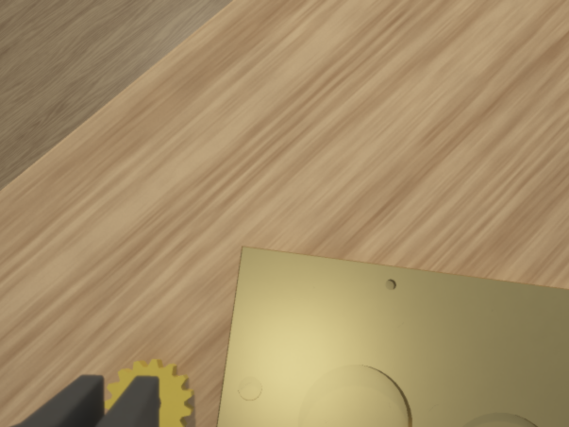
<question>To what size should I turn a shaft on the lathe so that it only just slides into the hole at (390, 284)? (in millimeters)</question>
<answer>5</answer>
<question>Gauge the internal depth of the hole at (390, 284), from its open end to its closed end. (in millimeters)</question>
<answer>4</answer>
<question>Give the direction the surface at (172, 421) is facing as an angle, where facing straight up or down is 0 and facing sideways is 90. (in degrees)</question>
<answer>0</answer>
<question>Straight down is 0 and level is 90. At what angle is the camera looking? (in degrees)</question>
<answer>13</answer>
